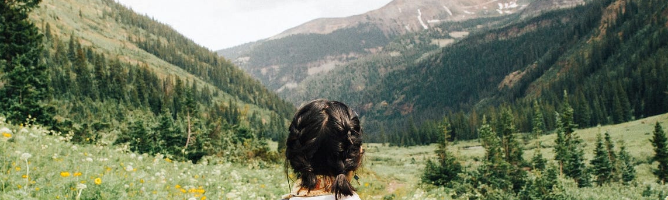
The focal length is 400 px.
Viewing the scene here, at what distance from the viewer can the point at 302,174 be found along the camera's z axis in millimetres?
2493

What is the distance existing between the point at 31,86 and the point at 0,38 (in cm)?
350

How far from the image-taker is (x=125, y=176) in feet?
28.6

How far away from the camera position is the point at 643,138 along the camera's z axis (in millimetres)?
69119

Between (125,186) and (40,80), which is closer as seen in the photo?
(125,186)

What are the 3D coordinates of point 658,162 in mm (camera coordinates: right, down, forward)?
(37522, 7294, 47089)

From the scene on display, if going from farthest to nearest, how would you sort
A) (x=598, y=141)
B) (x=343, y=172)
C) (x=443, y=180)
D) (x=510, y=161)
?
(x=510, y=161) > (x=598, y=141) > (x=443, y=180) > (x=343, y=172)

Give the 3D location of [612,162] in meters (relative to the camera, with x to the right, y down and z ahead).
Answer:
(32.31, 7.32, 47.22)

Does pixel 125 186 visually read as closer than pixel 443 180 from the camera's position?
Yes

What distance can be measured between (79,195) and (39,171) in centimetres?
245

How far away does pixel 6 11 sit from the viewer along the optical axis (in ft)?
81.9

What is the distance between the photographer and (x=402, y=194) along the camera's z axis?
23613mm

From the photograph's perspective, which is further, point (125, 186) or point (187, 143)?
point (187, 143)

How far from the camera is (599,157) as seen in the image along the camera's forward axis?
142ft

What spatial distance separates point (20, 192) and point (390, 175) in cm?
4553

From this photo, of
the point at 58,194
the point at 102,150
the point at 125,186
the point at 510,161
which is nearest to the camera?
the point at 58,194

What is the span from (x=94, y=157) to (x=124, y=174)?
2185 mm

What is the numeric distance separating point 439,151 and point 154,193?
3705 centimetres

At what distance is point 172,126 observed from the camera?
159ft

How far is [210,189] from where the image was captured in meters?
11.8

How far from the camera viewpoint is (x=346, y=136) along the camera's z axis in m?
2.40

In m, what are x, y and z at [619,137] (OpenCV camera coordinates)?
(53.46, 6.99, 75.95)

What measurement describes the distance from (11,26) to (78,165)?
22556 mm
